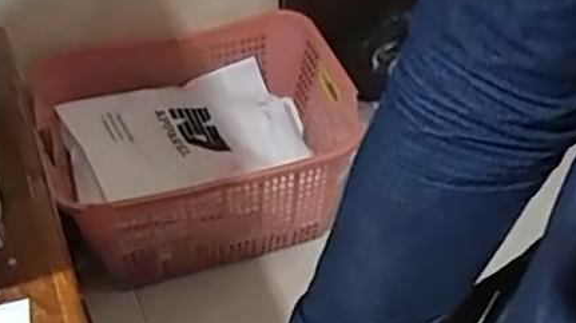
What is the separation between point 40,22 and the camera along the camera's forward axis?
146.0cm

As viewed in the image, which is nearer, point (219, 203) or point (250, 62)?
point (219, 203)

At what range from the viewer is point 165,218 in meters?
1.397

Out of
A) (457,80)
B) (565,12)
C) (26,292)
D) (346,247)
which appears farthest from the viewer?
(26,292)

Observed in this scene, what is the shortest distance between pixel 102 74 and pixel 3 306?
978 millimetres

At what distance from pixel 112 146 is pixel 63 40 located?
247 millimetres

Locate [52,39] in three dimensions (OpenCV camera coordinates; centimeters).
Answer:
(-47.0, -24.5, 150.4)

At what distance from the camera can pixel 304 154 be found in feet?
5.178

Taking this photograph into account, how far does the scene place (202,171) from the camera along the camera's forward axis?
1.460 metres

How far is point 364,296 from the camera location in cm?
42.4

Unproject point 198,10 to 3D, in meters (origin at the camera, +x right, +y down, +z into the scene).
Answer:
(-0.204, -0.346, 1.708)

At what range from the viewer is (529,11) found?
31.7cm

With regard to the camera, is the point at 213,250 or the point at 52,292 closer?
the point at 52,292

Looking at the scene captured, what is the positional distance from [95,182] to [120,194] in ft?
0.181

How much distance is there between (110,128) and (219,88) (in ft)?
0.836

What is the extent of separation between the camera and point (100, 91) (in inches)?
60.76

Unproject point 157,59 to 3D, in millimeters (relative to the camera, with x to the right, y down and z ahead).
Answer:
(-274, -214, 1571)

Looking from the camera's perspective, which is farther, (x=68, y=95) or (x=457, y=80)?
(x=68, y=95)

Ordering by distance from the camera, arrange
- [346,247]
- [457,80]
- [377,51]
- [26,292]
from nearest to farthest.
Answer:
[457,80] < [346,247] < [26,292] < [377,51]

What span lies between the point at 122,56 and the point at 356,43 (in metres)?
0.496

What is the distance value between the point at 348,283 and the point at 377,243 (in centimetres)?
3.3

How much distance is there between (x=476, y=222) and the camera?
405 millimetres

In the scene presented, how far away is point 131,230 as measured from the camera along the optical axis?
4.530 ft
